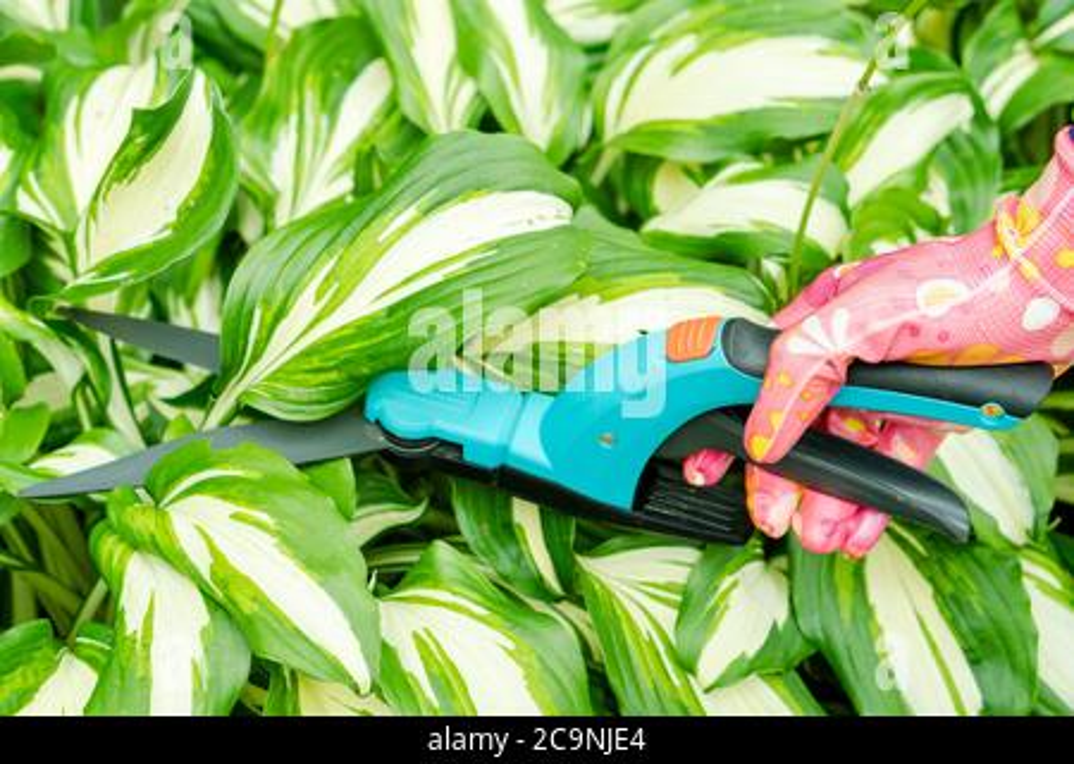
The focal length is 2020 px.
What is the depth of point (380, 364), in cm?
66.8
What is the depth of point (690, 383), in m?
0.612
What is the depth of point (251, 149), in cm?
75.5
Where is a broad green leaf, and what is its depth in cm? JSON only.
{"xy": [394, 273], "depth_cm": 67.5}
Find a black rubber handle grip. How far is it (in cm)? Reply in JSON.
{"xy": [910, 376], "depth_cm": 58.8}
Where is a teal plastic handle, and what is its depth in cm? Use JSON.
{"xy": [605, 414], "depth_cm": 63.5}
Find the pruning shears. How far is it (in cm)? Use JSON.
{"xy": [609, 430], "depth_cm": 63.8}
